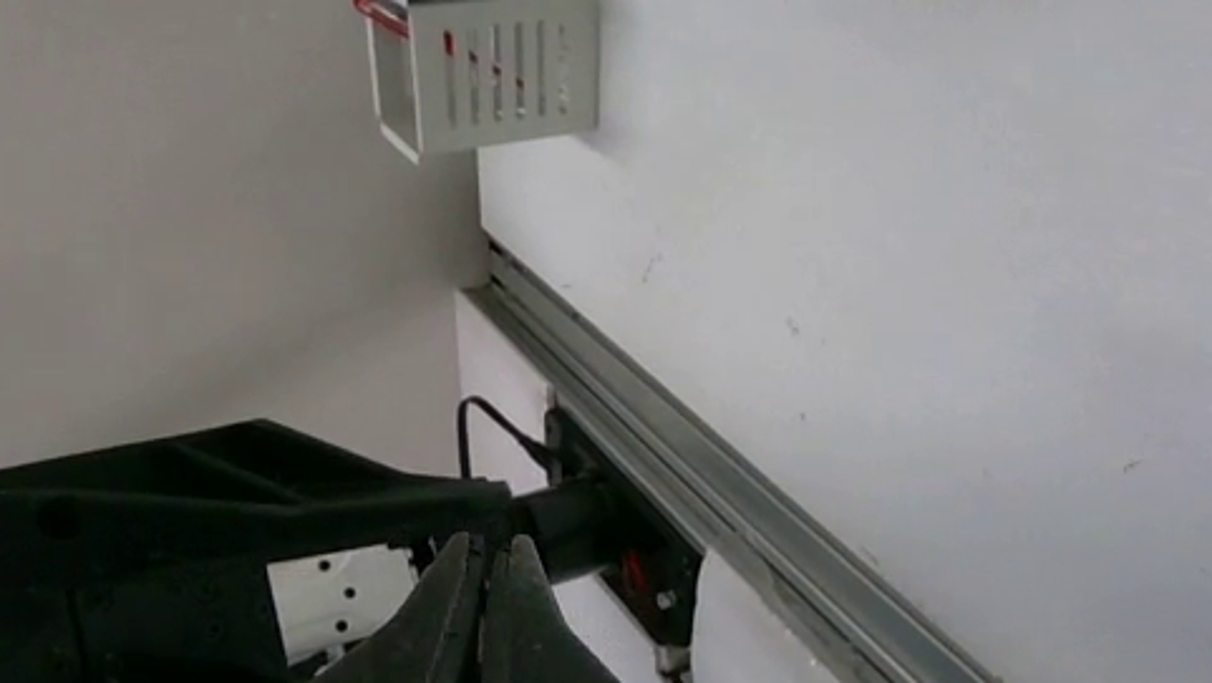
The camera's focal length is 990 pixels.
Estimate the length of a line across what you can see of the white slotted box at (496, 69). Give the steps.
Physical size ≈ 13.2 cm
Endpoints: (371, 69), (598, 69)
Size in pixels = 598 - 371 = 227 px
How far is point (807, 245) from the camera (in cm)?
40.9
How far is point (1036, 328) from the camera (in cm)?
31.1
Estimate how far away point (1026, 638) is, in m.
0.347
